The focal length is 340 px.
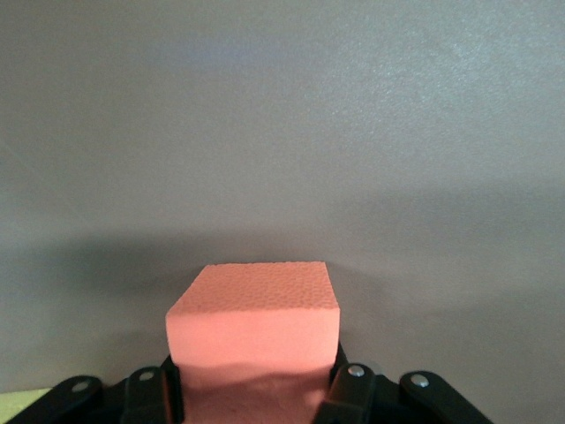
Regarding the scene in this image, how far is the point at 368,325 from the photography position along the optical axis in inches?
7.03

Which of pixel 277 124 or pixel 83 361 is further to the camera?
pixel 83 361

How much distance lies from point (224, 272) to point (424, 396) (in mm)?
95

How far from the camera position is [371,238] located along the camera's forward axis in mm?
172

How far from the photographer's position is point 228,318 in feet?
0.38

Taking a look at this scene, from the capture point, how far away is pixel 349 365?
0.12 m

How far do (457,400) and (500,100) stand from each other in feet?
0.45

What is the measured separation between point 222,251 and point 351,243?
0.07 meters

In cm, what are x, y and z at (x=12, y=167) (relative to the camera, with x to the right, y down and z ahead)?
(-14.1, -2.4, 17.6)

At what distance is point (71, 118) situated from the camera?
17.1 cm

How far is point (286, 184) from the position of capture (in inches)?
6.71

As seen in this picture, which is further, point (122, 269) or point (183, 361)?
point (122, 269)

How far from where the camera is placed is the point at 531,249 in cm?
16.9

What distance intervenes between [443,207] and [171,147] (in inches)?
5.45

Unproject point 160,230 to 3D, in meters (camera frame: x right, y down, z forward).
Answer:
(-0.064, 0.009, 0.177)

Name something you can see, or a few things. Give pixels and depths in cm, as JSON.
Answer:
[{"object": "salmon-orange cube", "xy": [253, 321], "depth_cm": 11.5}]

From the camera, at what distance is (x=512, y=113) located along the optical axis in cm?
16.1

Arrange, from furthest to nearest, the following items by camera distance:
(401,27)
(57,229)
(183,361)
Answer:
(57,229) > (401,27) > (183,361)
